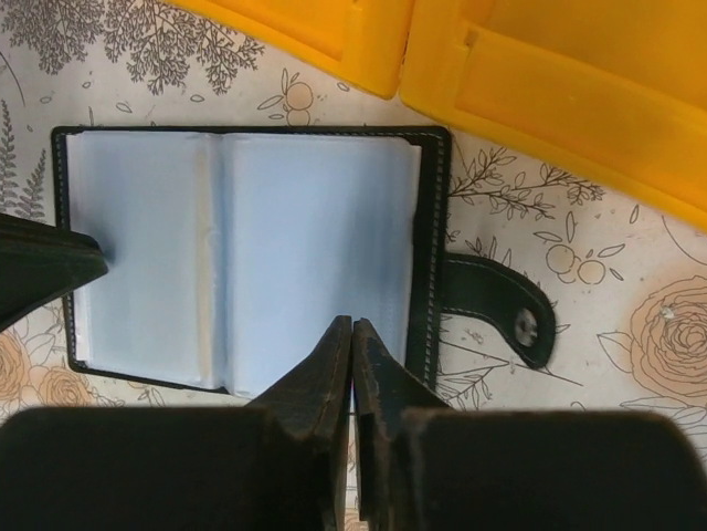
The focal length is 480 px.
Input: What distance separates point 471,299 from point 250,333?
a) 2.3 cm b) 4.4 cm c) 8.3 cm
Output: c)
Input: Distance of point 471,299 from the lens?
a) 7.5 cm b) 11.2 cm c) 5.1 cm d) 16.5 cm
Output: d)
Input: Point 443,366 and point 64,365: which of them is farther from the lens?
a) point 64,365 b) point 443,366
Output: a)
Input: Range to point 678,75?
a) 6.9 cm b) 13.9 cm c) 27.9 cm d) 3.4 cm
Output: b)
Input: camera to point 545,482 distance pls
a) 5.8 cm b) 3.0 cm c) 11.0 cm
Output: b)
